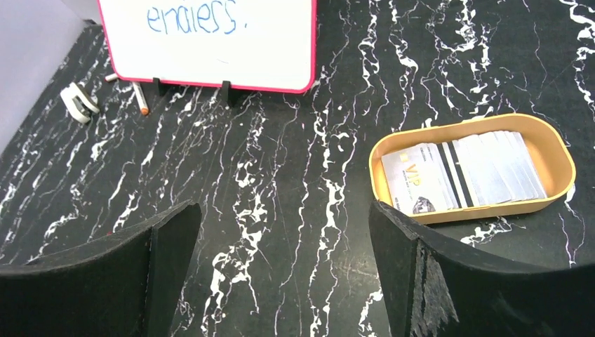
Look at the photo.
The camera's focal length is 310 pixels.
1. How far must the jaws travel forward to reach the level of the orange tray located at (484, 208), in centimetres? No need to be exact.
The orange tray located at (484, 208) is 8 centimetres ahead.
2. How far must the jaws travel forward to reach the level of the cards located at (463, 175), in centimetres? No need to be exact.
The cards located at (463, 175) is 13 centimetres ahead.
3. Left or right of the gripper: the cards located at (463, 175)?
Hmm, right.
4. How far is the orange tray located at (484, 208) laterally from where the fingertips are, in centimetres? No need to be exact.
Roughly 19 centimetres right.
